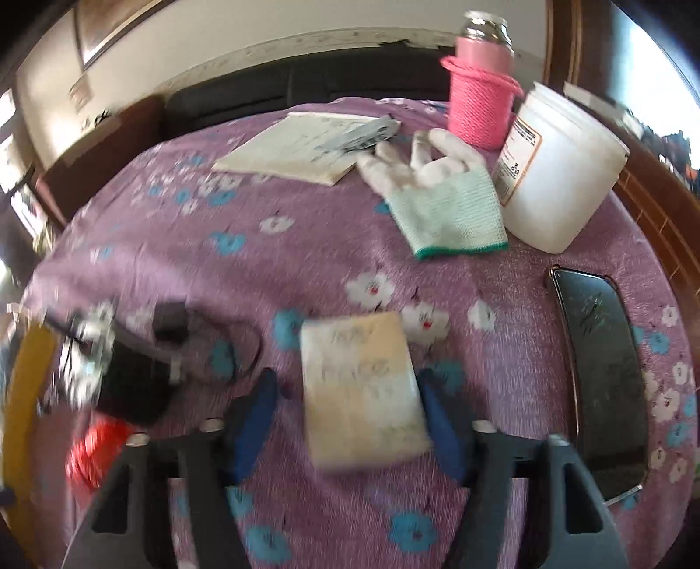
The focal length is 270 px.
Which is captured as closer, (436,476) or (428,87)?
(436,476)

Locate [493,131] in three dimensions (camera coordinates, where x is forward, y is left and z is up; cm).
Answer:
(23.4, -17.4, 20.2)

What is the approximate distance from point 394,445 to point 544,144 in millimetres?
181

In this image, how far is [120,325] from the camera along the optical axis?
3.79 inches

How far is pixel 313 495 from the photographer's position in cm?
9.6

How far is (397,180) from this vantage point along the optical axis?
18.4 centimetres

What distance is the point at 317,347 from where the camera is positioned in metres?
0.118

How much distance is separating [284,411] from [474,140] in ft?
1.096

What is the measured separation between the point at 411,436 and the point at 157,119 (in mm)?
1942

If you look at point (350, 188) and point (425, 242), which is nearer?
point (425, 242)

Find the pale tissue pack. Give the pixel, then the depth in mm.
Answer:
[363, 390], 105 mm

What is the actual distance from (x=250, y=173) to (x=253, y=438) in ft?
0.876

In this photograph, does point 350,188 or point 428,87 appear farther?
point 428,87

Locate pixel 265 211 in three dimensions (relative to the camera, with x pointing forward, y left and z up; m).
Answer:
(0.211, 0.068, 0.076)

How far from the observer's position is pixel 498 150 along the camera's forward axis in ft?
0.839

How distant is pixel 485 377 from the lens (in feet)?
0.375

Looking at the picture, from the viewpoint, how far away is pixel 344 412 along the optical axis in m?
0.101

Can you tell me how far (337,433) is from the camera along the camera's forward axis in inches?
3.82
